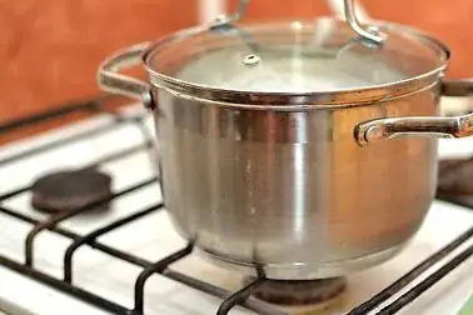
Work out how far the burner cap near (299, 290) is from the camera's viewpoint. (Unit: mm) Format: JSON
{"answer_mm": 897}
I need to know which is larger in reality, the burner cap near (299, 290) or the pot rim near (299, 96). Format: JSON
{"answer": "pot rim"}
What's the overall length of the pot body? (Unit: mm) Format: JSON
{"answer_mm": 178}
Tell me the distance between the camera and the pot rim near (299, 96). (Unit: mm) Format: JSON
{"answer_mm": 791}
